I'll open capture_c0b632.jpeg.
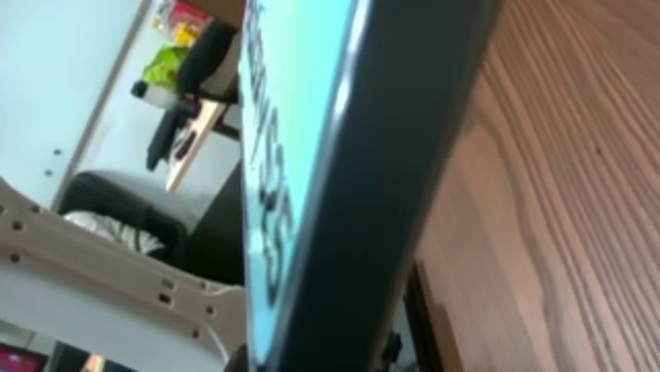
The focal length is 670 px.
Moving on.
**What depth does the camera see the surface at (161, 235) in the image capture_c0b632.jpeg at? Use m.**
2.89

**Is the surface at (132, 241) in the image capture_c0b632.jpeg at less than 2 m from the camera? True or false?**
False

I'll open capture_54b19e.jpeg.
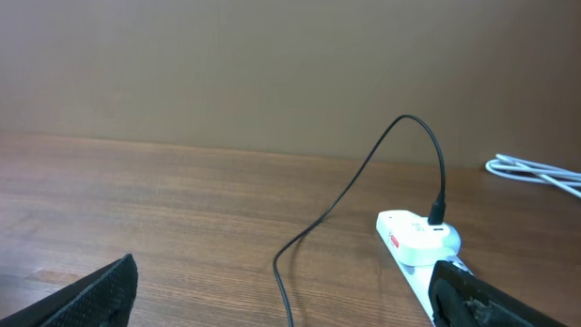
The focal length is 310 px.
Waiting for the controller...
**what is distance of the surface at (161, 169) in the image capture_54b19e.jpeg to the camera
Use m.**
0.56

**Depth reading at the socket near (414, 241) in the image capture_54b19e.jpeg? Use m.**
0.31

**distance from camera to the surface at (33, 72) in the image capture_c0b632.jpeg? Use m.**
2.69

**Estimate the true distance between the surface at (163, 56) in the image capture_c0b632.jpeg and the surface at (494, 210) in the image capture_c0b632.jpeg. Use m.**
2.12

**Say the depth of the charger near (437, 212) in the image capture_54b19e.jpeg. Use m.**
0.33

